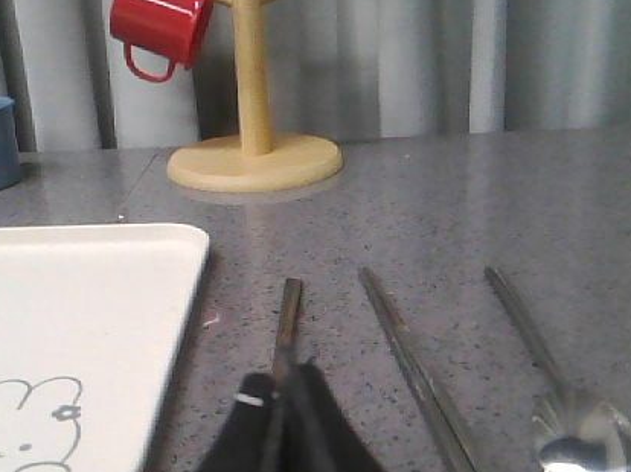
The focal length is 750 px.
[request] Where along the depth axis is the fork @ (287, 315), counting from the camera? Reply in plain English.
[reply] Seen from the camera, the fork @ (287, 315) lies at a depth of 0.375 m.
[request] Please check if the fingers are aligned to the fork @ (287, 315) within 0.045 m. (Y/N)
[reply] N
